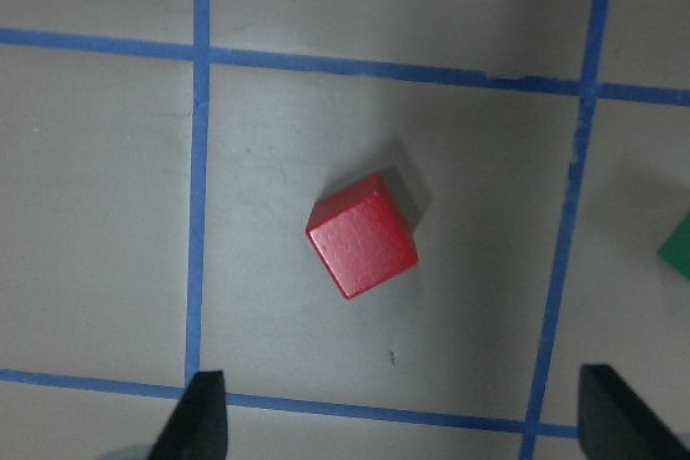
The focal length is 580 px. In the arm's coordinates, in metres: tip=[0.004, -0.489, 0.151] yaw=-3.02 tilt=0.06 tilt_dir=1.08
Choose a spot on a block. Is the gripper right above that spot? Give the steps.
Block: pixel (358, 232)
Spot straight below the gripper: (386, 229)
Error right in the picture ≈ -0.015 m
Error up in the picture ≈ -0.001 m
Picture right, in the arm's axes = (cos(yaw), sin(yaw)) = (cos(-3.02), sin(-3.02)) = (-0.993, -0.121)
Picture up, in the arm's axes = (-sin(yaw), cos(yaw)) = (0.121, -0.993)
Move = error right · picture right + error up · picture up = -0.015 · (-0.993, -0.121) + (-0.001) · (0.121, -0.993) = (0.015, 0.003) m
Target = tip + move = (0.004, -0.489) + (0.015, 0.003) = (0.019, -0.486) m
Distance to move = √(0.015² + 0.003²) = 0.015 m
Lined up (within 0.02 m)? 0.015 < 0.02, so yes
